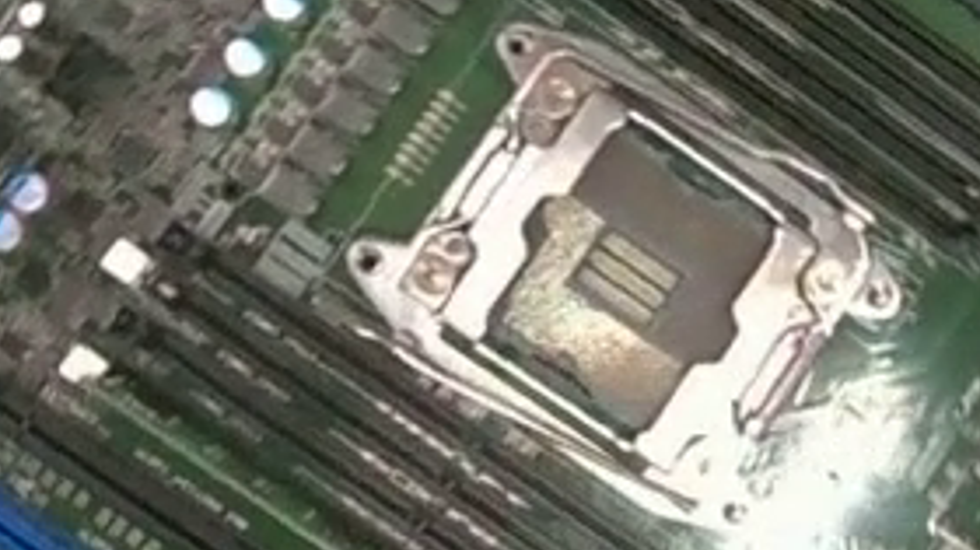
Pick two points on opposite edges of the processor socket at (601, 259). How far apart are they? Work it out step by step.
True size ≈ 8.6 cm
Edge pixels: (459, 173), (800, 380)
Apparent size = √((800 − 459)² + (380 − 173)²) = 399 px
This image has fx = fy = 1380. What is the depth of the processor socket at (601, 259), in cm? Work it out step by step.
Depth = focal length × true size / apparent size = 1380 × 8.6 / 399 = 29.7 cm
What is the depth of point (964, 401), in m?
0.30
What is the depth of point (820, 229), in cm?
30.1
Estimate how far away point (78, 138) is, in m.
0.30
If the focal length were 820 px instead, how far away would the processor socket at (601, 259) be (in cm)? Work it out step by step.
Depth = focal length × true size / apparent size = 820 × 8.6 / 399 = 17.7 cm
